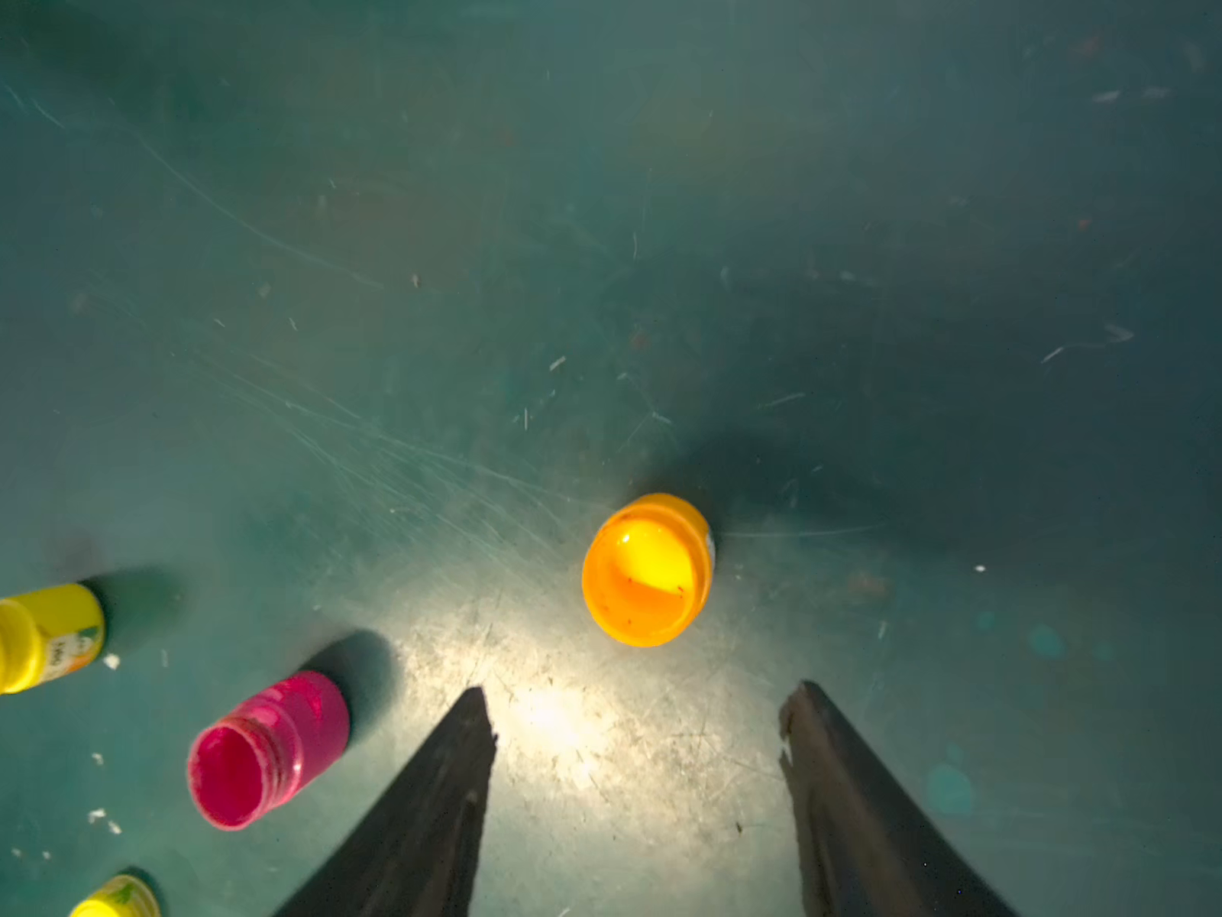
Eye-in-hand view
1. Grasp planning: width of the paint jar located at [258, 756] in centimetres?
3.2
